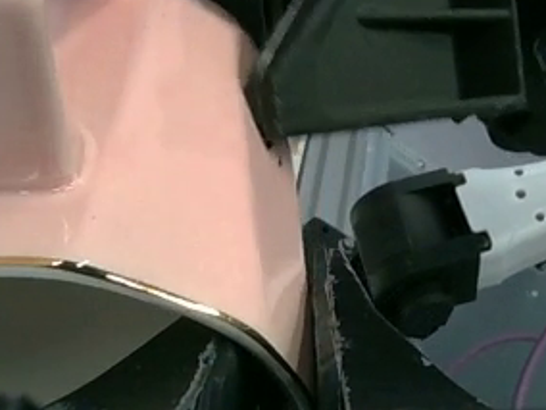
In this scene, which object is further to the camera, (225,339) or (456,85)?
(456,85)

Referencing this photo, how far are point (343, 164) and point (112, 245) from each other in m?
0.620

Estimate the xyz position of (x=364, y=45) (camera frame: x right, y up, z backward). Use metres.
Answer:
(0.019, 0.034, -0.157)

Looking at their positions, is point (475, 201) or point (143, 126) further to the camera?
point (475, 201)

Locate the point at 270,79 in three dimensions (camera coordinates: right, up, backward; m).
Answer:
(0.000, 0.023, -0.136)

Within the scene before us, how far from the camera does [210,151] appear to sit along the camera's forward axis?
0.113 meters

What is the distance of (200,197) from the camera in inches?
4.19

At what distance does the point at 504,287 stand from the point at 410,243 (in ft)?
1.153

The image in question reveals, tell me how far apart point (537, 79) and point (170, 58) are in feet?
0.741

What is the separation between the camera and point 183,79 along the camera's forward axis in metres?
0.118

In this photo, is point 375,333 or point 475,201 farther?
point 475,201

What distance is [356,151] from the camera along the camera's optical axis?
733mm

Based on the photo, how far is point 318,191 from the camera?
65.7cm

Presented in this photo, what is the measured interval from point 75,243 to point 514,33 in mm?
127

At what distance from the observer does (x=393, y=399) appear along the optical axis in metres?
0.073

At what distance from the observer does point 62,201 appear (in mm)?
96

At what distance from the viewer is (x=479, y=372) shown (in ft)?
2.126

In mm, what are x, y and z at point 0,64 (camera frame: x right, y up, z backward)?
(-30, 16, -84)

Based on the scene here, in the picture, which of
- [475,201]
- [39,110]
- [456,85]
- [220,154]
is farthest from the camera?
[475,201]

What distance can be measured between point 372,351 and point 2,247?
0.150ft

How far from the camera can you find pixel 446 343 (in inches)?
25.35

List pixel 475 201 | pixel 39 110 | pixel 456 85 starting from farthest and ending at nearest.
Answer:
pixel 475 201 → pixel 456 85 → pixel 39 110

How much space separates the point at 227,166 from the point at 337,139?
61.9cm
